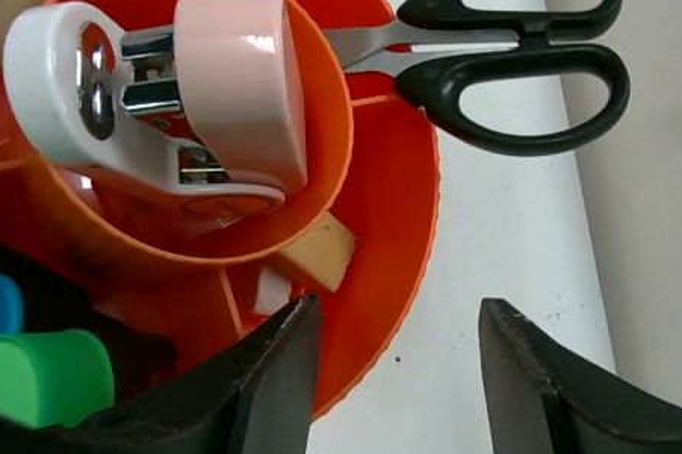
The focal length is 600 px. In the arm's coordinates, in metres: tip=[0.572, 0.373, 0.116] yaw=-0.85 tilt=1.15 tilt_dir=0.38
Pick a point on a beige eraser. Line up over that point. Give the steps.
Beige eraser: pixel (316, 259)
Going straight down, the gripper lands at: (351, 312)
Offset right in the picture ≈ -0.005 m
Offset up in the picture ≈ 0.015 m
Picture right, in the arm's axes = (cos(yaw), sin(yaw)) = (cos(-0.85), sin(-0.85)) = (0.660, -0.751)
Picture up, in the arm's axes = (-sin(yaw), cos(yaw)) = (0.751, 0.660)
Move = offset right × picture right + offset up × picture up = -0.005 × (0.660, -0.751) + 0.015 × (0.751, 0.660) = (0.008, 0.014) m
Target = tip + move = (0.572, 0.373) + (0.008, 0.014) = (0.580, 0.387) m
Distance to move = √(0.008² + 0.014²) = 0.016 m
Lined up before moving (within 0.02 m)? 0.016 < 0.02, so yes
